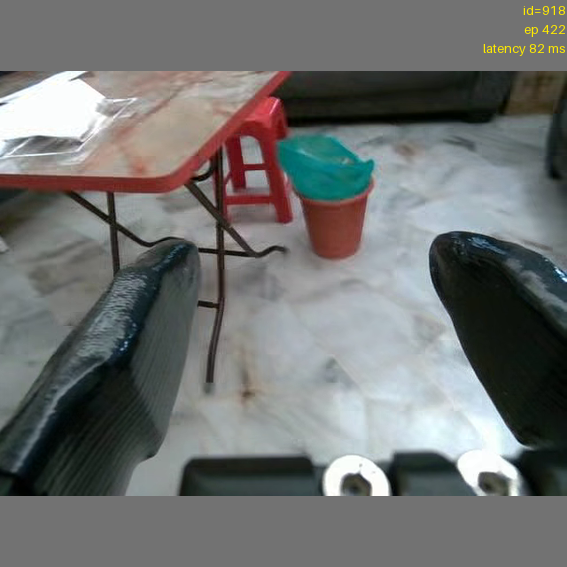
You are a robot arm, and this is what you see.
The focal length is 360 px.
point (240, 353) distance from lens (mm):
1080
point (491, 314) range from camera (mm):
73
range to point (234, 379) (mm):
1012
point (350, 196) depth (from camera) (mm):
1155
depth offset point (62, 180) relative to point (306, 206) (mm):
-871
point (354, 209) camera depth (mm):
1186
